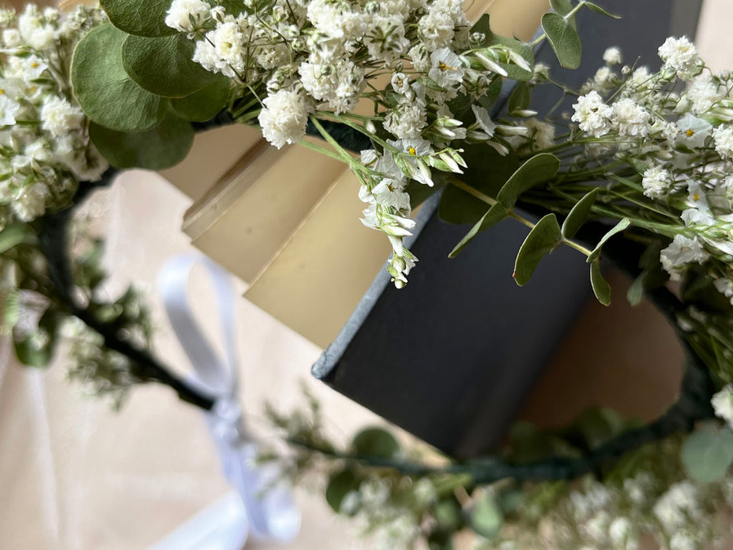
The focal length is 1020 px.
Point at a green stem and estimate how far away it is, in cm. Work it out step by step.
Location: (513, 212)
Endpoints: (450, 180), (590, 254)
Size in the image = √((590 - 450)² + (254 - 180)²) = 158 px
Real size ≈ 3.6 cm
Depth = focal length × real size / size in the image = 1020 × 3.6 / 158 = 23.2 cm
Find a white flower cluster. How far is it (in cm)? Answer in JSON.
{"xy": [354, 60], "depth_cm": 20.4}
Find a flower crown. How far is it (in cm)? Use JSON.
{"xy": [492, 159], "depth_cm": 23.3}
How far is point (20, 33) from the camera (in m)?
0.258
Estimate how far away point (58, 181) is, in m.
0.268
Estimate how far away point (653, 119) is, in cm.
22.0
